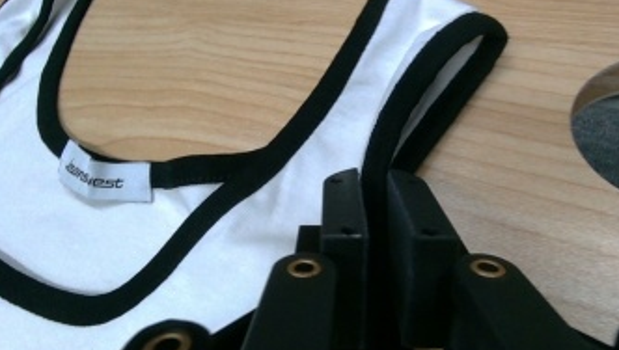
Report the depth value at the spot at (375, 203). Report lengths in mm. 91 mm
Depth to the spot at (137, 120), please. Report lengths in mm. 171 mm
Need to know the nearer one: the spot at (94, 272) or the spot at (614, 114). the spot at (614, 114)
